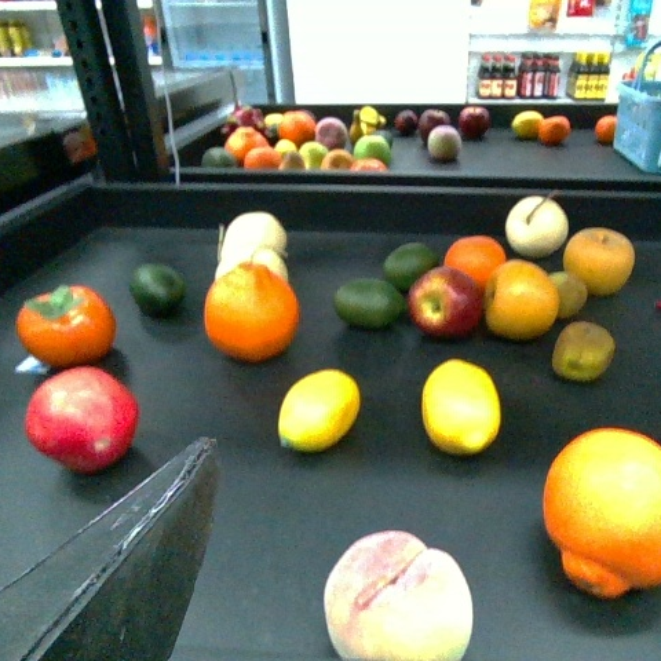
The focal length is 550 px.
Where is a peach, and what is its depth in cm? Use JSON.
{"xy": [398, 601], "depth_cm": 27.6}
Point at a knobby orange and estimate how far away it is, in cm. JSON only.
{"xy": [618, 510], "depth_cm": 31.9}
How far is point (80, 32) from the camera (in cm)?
111.3
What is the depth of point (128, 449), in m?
0.47
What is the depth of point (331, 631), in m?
0.29
